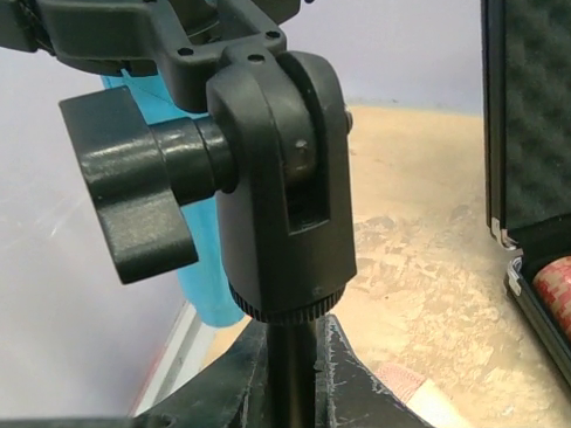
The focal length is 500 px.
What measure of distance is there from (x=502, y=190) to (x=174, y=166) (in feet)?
1.040

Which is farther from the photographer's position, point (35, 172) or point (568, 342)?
point (568, 342)

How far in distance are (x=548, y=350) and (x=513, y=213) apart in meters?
0.099

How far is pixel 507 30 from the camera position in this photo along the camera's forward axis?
0.303m

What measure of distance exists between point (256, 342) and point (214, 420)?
0.132 feet

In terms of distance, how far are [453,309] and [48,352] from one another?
278 mm

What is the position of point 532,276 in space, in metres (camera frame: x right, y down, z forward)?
(0.179, 0.045, 0.347)

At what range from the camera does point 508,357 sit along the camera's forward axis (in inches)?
13.36

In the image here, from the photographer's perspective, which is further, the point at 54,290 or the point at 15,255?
the point at 54,290

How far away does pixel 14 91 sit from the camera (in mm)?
269

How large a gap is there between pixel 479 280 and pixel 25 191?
31.9 cm

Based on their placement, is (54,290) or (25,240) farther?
(54,290)

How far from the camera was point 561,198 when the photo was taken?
360mm

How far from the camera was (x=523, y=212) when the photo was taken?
357 mm

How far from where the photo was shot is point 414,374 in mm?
302

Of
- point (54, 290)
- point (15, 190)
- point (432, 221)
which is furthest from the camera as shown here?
point (432, 221)

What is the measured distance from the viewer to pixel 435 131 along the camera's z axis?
52.2 centimetres

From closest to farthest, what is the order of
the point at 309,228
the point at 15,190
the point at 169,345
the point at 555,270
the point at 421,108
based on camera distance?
the point at 309,228
the point at 15,190
the point at 555,270
the point at 169,345
the point at 421,108

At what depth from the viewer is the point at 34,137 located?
285mm

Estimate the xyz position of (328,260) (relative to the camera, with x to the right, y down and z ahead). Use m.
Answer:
(0.008, 0.008, 0.086)

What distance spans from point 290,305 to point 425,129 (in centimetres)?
47.4

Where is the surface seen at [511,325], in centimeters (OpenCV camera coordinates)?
(16.8, 8.3, 35.5)

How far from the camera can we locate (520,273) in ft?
1.133
